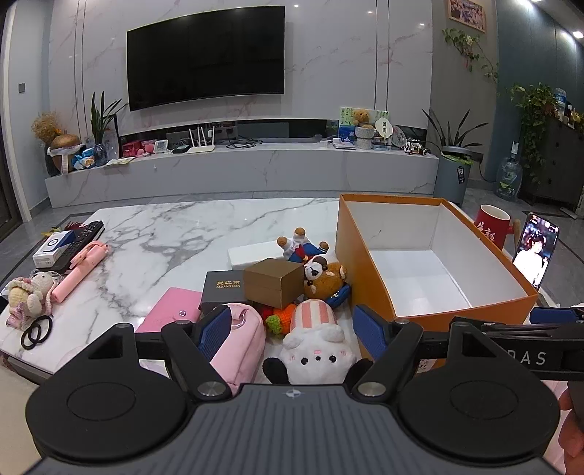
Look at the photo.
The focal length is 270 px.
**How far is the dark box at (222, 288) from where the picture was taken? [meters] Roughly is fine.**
0.38 meters.

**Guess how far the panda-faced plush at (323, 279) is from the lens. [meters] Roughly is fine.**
0.36 meters.

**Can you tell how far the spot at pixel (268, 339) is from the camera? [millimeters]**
338 millimeters.

